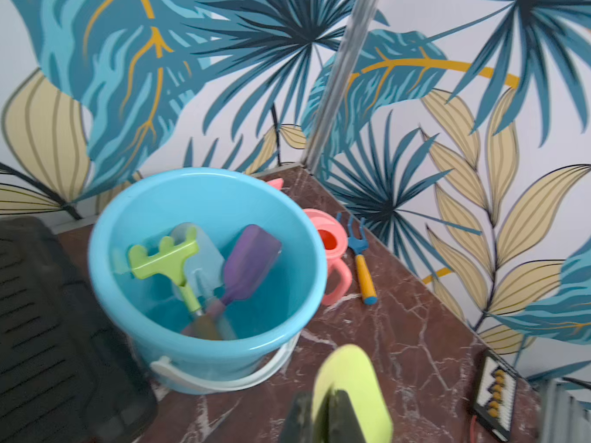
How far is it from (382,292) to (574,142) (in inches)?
15.41

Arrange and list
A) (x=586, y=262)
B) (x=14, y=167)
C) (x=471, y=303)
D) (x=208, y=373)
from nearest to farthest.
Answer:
(x=208, y=373) → (x=14, y=167) → (x=586, y=262) → (x=471, y=303)

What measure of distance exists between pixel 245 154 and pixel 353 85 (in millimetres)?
294

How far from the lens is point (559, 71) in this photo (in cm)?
42.9

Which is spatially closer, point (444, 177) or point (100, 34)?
point (100, 34)

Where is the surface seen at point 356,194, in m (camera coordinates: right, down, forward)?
(0.164, -0.067, 0.771)

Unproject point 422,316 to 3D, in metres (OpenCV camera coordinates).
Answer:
(0.257, 0.179, 0.560)

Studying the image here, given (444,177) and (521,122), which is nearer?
(521,122)

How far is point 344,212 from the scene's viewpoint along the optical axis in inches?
27.93

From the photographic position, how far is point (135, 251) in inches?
12.33

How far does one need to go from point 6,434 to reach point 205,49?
473mm

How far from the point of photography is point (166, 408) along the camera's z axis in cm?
34.3

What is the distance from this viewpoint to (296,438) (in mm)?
69

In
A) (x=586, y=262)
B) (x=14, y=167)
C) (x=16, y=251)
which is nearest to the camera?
(x=16, y=251)

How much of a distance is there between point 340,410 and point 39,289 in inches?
14.30

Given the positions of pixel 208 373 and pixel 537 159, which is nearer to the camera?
pixel 208 373

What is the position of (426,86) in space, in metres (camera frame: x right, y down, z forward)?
(0.262, -0.251, 0.575)

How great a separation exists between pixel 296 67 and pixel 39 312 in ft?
1.818

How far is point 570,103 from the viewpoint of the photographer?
42.8 centimetres

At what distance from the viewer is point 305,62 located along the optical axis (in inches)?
24.57

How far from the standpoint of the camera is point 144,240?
0.333 m

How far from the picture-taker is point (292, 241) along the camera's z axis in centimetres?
37.0

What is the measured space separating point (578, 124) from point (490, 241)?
0.748 ft
